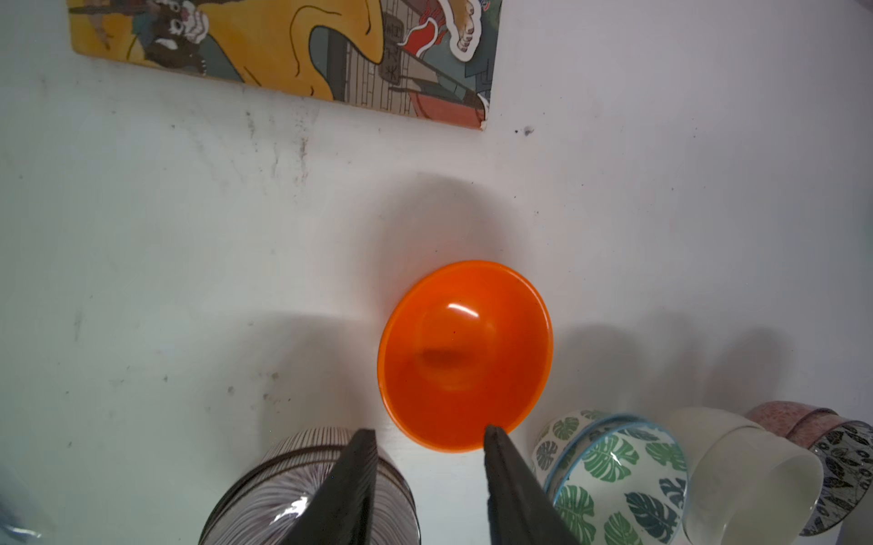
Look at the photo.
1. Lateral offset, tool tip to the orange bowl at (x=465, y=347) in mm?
Right: 26 mm.
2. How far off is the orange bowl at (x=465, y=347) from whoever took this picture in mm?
Approximately 233 mm.
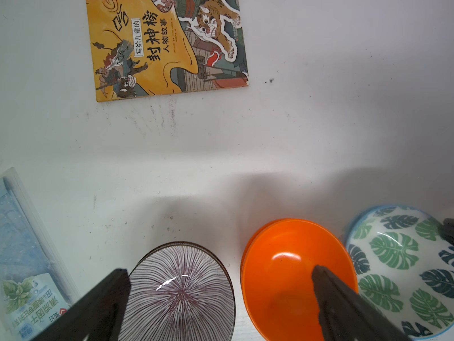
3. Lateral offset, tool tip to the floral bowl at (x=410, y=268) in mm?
Right: 226 mm.
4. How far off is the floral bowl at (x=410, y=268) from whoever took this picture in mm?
Approximately 228 mm.
